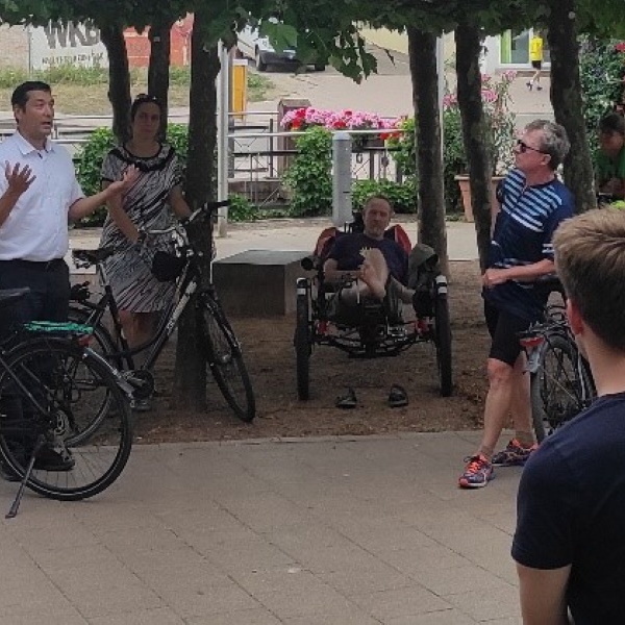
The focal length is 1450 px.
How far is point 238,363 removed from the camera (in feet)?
24.6

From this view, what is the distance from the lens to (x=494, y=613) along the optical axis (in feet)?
15.9

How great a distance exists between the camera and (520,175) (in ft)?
21.3

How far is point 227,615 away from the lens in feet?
15.8

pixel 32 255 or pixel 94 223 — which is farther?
pixel 94 223

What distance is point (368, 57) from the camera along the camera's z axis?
24.0 feet

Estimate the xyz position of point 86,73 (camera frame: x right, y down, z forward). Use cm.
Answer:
(-409, -434, 2627)

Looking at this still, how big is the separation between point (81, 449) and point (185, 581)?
68.7 inches

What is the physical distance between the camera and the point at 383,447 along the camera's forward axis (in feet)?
23.5

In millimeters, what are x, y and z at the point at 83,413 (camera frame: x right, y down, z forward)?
(-1025, 450, 6484)

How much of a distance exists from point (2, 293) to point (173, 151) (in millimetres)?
2214

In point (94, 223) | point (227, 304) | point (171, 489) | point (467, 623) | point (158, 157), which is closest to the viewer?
point (467, 623)

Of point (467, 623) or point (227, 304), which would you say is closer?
point (467, 623)

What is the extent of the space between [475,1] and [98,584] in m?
4.03

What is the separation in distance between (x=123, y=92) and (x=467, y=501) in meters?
5.78

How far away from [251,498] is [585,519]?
4.09m

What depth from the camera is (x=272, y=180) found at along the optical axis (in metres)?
19.3

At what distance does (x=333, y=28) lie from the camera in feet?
22.4

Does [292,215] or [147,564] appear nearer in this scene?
[147,564]

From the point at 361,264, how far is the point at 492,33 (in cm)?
156

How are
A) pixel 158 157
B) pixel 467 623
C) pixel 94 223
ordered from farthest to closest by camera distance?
pixel 94 223 > pixel 158 157 > pixel 467 623

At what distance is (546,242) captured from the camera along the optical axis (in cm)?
630

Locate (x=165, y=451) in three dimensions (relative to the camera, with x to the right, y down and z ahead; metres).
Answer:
(-0.72, 0.68, 7.05)
